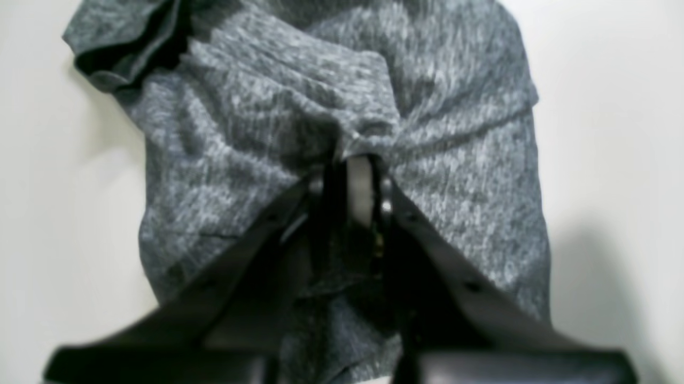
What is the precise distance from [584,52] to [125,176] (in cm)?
26.2

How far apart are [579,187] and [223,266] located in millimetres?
171

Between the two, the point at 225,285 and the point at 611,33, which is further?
the point at 611,33

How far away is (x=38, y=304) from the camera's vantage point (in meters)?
0.17

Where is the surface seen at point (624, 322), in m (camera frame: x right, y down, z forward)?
(0.144, 0.067, 0.149)

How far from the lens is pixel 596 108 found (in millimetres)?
149

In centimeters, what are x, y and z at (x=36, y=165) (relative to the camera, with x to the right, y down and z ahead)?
(-18.6, -1.8, 16.9)

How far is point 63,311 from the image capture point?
0.543ft

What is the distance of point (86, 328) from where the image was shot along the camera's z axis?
0.540 ft

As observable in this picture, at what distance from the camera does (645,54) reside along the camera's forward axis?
0.486 ft

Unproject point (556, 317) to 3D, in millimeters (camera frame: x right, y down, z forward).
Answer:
(109, 64, 151)

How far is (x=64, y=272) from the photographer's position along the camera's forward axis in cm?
16.7

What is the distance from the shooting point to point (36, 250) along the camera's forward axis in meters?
0.17

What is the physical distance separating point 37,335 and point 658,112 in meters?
0.36

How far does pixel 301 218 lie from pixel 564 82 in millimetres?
158

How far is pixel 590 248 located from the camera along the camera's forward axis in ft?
0.49

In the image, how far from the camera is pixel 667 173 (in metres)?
0.14

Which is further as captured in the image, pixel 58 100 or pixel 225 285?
pixel 58 100

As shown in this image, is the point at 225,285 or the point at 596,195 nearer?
the point at 225,285

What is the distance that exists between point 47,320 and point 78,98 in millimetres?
132

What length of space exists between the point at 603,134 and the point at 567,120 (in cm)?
1.9
